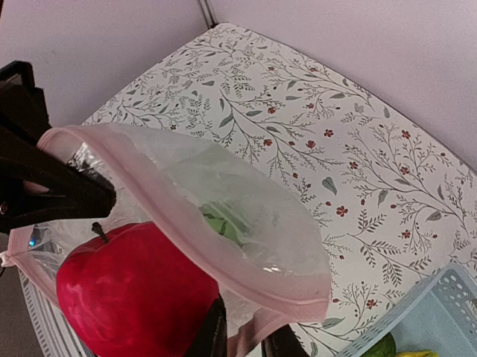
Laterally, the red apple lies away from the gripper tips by 0.041 metres to the left.
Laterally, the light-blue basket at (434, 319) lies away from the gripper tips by 0.271 metres to the right.
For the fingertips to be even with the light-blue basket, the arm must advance 0.070 metres.
